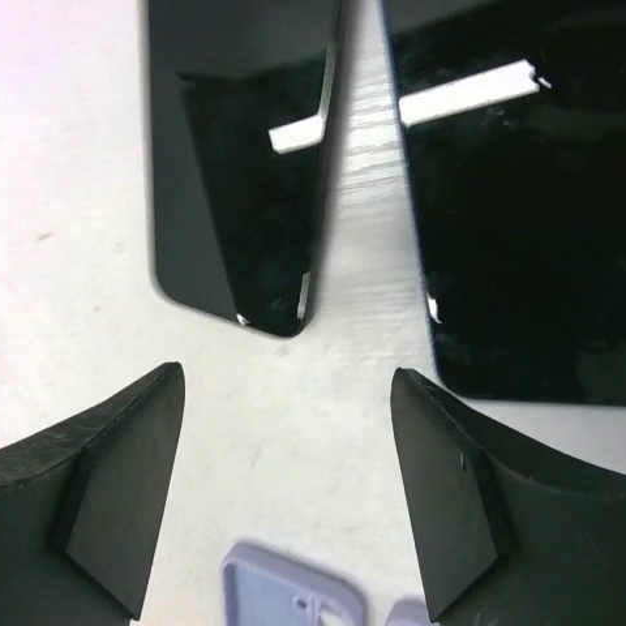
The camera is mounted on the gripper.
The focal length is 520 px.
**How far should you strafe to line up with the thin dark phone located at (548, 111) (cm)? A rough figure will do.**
7 to the right

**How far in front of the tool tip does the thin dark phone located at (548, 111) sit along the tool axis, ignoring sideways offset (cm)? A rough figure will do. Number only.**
4

